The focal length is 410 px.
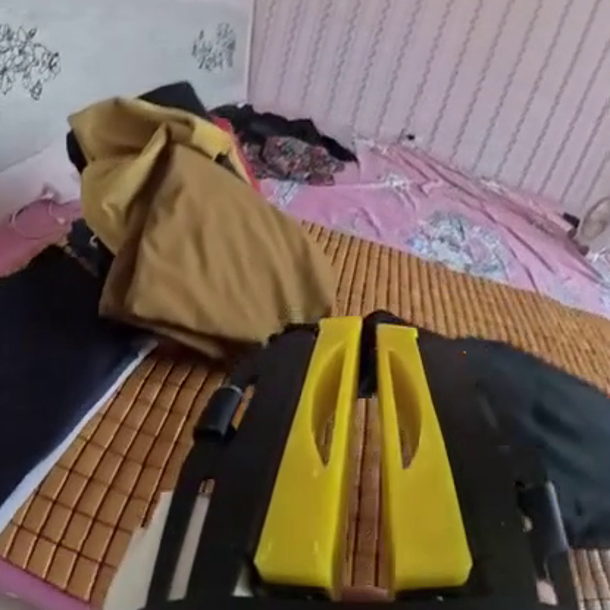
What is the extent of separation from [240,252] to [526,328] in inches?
25.61

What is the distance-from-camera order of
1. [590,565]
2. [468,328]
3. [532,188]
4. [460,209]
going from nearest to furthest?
[590,565] → [468,328] → [460,209] → [532,188]

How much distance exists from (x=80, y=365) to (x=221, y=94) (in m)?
1.483

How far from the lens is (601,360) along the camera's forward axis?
770 mm

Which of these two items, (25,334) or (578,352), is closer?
(25,334)

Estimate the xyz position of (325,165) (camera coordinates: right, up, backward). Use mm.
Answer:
(56, 434, -1247)

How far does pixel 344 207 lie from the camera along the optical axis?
43.69 inches

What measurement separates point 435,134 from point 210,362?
1.770 meters

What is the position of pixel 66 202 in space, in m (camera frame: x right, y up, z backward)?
(-0.531, 0.225, -0.830)

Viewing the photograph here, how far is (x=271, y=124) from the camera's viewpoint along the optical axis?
1384 millimetres

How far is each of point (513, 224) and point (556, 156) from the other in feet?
2.643

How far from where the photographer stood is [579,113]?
162.2cm

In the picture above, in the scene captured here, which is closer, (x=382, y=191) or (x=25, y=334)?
(x=25, y=334)

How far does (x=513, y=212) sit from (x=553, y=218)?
0.960ft

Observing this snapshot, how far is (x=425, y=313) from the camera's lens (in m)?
0.760

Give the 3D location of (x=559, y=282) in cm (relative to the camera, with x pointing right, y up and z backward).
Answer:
(74.0, 7.0, -105.6)

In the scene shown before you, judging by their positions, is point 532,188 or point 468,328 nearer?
point 468,328

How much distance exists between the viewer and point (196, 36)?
1.241 metres

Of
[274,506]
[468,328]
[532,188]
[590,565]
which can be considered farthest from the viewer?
[532,188]

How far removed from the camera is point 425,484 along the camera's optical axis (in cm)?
7.1

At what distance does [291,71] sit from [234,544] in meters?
2.095

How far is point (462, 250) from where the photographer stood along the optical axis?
3.504 ft

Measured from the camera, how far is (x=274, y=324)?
1.714ft
